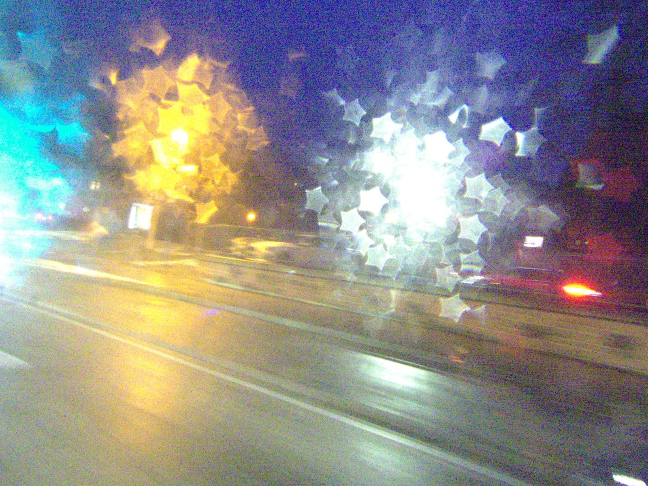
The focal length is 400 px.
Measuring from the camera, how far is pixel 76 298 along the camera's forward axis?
8053 millimetres

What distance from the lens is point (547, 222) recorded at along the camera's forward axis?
4670 cm

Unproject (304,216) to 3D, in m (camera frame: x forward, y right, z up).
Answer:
(49.01, -2.39, 3.05)

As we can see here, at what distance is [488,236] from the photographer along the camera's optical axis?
159 ft

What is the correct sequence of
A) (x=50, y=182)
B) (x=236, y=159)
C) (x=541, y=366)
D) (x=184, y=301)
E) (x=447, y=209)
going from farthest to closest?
(x=447, y=209) → (x=236, y=159) → (x=50, y=182) → (x=184, y=301) → (x=541, y=366)

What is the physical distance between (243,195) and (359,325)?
630 inches

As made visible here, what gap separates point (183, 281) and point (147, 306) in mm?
4757

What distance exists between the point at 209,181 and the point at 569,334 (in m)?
18.9

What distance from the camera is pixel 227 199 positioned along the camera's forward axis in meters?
23.2

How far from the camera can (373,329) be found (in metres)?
8.33

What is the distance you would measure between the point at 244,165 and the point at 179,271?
9263 millimetres

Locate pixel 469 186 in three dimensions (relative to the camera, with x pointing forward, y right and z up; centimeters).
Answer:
(5264, 1902, 714)

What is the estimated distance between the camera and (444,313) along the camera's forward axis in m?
9.34

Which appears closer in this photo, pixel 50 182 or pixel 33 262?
pixel 33 262

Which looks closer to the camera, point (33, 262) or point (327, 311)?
point (327, 311)

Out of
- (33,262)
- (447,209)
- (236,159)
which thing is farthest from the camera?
(447,209)

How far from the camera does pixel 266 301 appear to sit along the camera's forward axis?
11.7m

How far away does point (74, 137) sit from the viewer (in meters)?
12.9

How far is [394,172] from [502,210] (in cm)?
4088

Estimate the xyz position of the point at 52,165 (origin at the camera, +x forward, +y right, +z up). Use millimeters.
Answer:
(12696, -8580, 2349)

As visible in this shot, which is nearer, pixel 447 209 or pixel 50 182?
pixel 50 182

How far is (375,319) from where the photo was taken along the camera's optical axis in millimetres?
9987

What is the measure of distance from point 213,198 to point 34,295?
15630 mm
